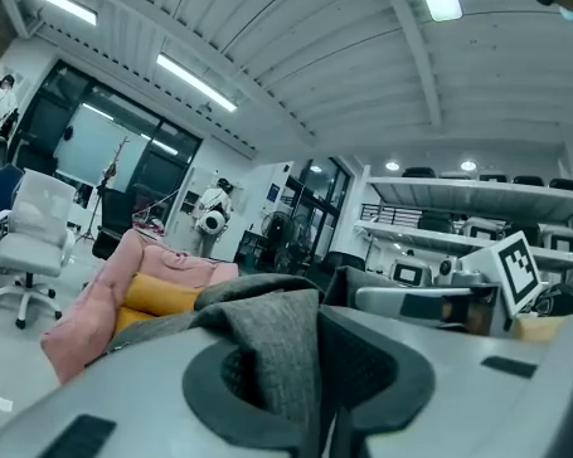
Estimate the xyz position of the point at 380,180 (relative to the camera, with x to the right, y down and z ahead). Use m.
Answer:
(0.894, -0.456, 1.637)

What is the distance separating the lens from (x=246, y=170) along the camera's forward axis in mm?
4551

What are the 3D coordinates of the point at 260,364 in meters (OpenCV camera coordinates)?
(-0.011, 0.054, 0.068)

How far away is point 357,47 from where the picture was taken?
126.5 cm

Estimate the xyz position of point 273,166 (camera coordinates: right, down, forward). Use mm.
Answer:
(-361, -1703, 5044)

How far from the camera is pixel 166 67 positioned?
1.696 meters

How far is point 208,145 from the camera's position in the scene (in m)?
3.897

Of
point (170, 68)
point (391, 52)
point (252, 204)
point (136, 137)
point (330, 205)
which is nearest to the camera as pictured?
point (391, 52)

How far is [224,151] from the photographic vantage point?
414.1 cm

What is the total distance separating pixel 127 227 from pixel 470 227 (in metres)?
3.221

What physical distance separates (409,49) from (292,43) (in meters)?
1.157

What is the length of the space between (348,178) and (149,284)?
818.1cm

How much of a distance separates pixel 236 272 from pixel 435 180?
1.657 meters

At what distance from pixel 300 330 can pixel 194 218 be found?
3.803 m

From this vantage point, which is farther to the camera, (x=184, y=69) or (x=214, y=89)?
(x=214, y=89)

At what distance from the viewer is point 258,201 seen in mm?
4948

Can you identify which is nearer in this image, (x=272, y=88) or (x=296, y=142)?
(x=272, y=88)

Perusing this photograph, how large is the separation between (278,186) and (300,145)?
6.635ft

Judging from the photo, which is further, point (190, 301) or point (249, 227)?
point (249, 227)

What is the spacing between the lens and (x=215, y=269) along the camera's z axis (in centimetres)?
104.6

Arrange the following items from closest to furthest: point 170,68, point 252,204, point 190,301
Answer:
point 190,301
point 170,68
point 252,204

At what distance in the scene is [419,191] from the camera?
1496 millimetres

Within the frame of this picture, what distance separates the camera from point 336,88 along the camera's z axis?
6.198 ft
